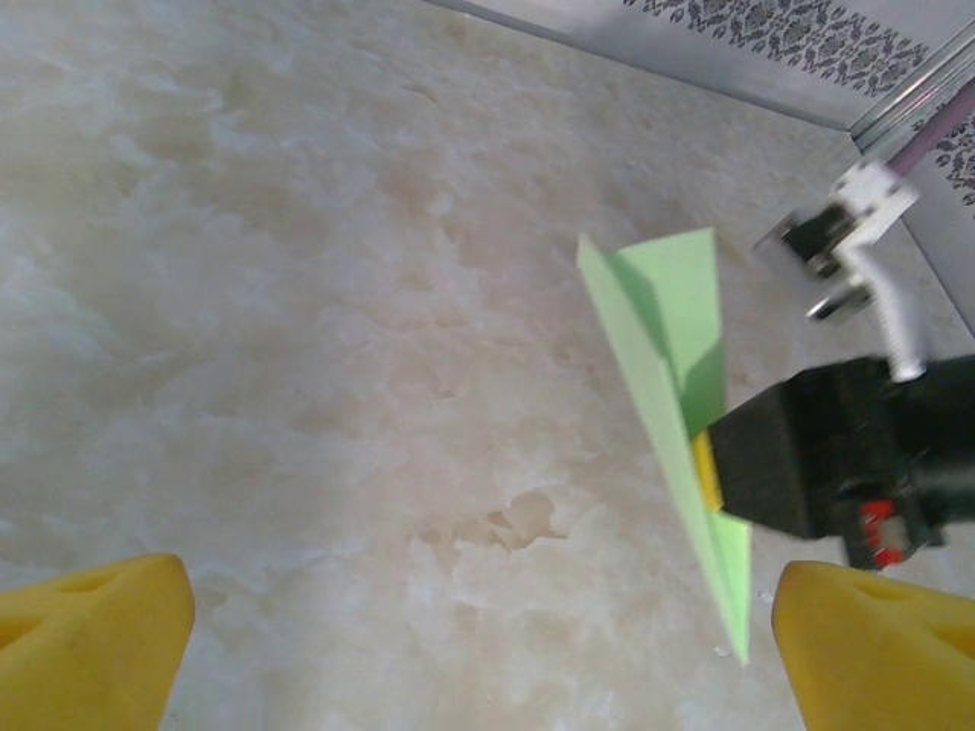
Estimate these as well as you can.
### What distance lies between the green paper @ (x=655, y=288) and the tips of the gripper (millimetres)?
208 mm

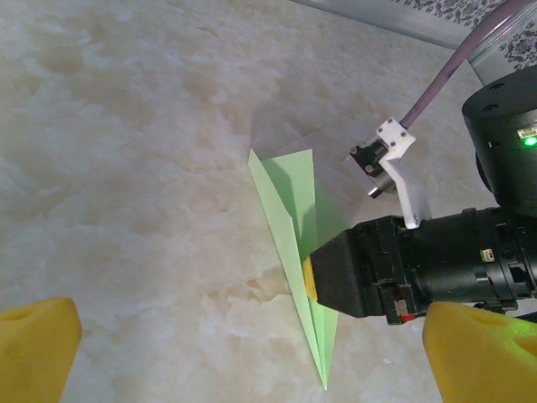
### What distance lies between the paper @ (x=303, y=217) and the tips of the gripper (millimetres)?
221 mm

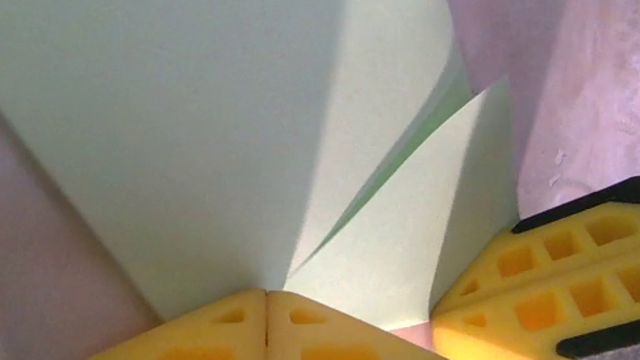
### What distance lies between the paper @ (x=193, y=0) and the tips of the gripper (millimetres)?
57 mm

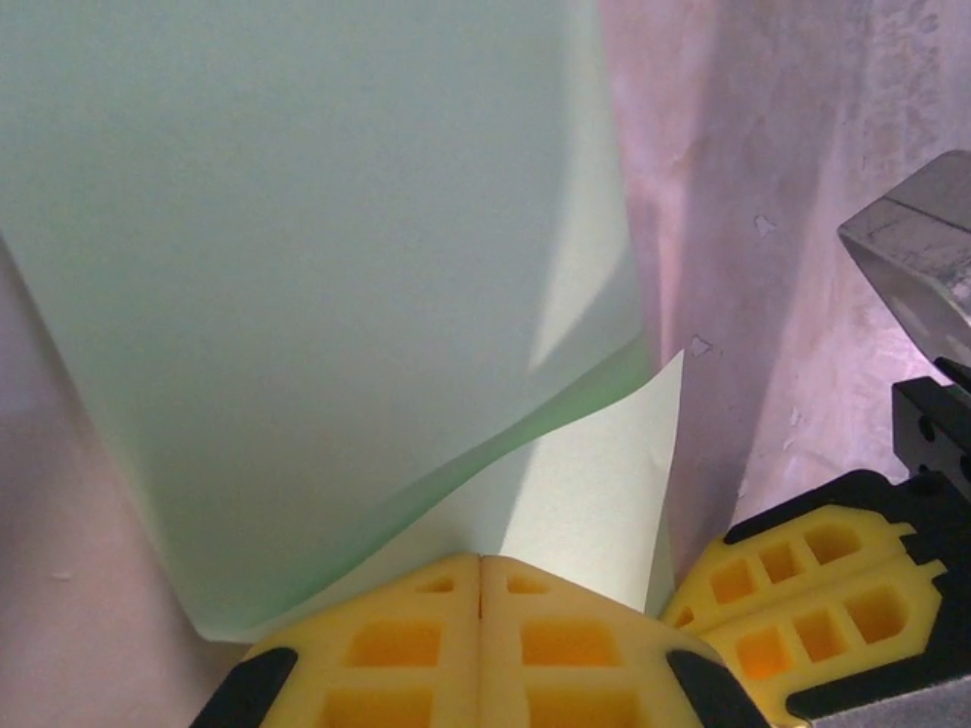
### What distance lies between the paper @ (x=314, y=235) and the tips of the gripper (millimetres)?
58 mm

